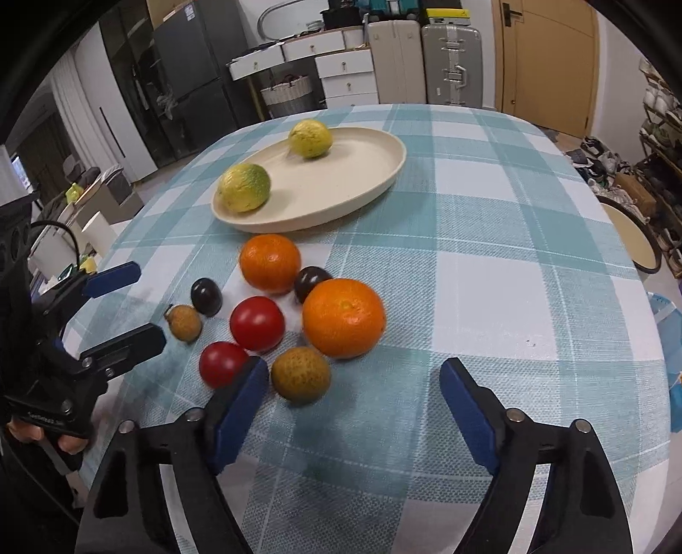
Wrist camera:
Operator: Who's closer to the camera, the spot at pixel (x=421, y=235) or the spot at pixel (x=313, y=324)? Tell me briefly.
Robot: The spot at pixel (x=313, y=324) is nearer the lens.
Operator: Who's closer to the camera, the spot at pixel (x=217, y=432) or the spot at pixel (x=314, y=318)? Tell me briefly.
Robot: The spot at pixel (x=217, y=432) is nearer the lens.
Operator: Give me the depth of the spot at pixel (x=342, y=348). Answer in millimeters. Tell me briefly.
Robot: 127 mm, roughly.
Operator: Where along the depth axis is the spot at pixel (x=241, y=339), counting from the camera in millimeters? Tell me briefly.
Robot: The depth is 136 mm.
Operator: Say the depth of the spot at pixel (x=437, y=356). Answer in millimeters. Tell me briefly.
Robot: It's about 137 mm away.
